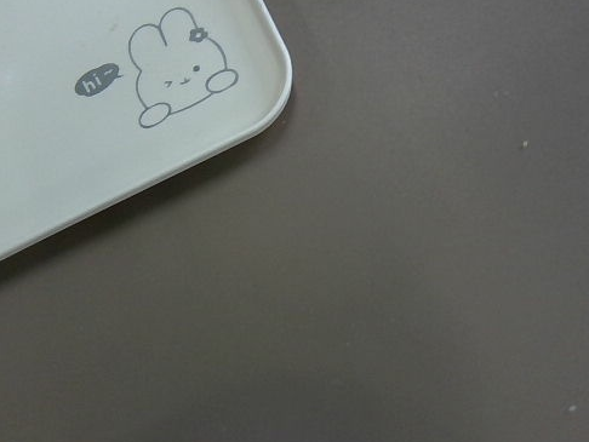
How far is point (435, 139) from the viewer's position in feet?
0.90

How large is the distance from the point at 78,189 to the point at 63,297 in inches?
2.24

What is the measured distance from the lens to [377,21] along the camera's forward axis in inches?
11.53

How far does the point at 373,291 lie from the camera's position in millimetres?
262

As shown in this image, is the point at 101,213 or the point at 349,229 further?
the point at 101,213

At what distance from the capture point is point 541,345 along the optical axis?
0.24m

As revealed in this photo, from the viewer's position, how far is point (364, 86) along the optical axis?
0.29m

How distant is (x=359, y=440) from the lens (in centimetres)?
24.9

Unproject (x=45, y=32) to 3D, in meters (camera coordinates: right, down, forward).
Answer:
(-0.148, -0.112, 0.329)

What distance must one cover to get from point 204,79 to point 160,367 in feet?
0.49

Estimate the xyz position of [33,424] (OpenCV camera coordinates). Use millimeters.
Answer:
(-129, 101, 279)

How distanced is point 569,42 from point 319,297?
17.3 centimetres

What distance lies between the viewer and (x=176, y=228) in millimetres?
287

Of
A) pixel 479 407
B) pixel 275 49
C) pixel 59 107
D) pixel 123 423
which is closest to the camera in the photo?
pixel 479 407

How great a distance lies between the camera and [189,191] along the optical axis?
0.29m

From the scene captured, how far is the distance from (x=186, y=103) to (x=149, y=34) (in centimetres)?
5.1

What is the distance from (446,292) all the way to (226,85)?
0.506 feet

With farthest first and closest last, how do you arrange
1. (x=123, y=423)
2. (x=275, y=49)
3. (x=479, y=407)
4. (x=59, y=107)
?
(x=59, y=107), (x=275, y=49), (x=123, y=423), (x=479, y=407)

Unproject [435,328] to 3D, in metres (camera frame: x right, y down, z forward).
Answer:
(0.063, 0.048, 0.253)

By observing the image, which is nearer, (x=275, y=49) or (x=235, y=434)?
(x=235, y=434)

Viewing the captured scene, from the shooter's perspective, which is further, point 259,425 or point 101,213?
point 101,213

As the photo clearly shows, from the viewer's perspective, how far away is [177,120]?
11.69 inches

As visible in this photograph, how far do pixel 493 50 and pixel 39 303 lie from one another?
26.6 cm
